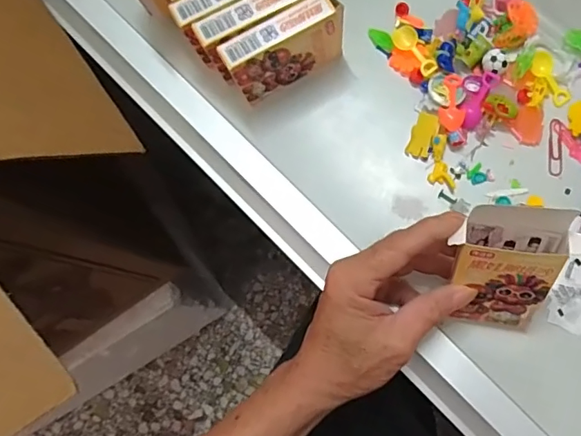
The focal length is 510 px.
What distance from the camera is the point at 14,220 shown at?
2.020 ft

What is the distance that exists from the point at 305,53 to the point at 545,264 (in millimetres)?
242

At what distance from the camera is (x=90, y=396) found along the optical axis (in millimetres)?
1117

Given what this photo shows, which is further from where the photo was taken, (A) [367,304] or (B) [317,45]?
(B) [317,45]

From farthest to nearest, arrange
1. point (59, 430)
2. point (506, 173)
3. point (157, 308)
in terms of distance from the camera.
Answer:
point (59, 430)
point (157, 308)
point (506, 173)

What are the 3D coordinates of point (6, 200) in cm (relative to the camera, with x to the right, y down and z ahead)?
(-28.0, -1.8, 58.5)

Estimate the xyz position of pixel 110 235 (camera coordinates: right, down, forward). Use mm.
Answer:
(-229, 23, 737)

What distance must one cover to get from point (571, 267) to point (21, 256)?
0.503 metres

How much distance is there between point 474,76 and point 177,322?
855 mm

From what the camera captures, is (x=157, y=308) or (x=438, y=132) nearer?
(x=438, y=132)

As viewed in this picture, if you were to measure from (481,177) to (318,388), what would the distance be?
0.683ft

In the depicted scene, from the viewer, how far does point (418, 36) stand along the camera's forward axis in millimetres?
421

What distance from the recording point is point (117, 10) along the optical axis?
20.31 inches

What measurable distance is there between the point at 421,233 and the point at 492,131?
0.490 ft

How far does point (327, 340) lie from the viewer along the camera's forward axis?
330mm

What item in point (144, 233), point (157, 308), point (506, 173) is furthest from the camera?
point (157, 308)

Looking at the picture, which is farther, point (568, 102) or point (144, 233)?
point (144, 233)

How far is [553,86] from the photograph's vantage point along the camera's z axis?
1.302 feet

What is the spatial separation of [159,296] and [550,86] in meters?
0.663

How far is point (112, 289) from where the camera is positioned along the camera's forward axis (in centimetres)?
73.6

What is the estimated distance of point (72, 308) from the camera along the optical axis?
2.320 feet

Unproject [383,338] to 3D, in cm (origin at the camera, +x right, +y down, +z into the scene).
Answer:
(6.1, 7.7, 32.1)

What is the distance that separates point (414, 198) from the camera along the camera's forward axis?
40.5cm
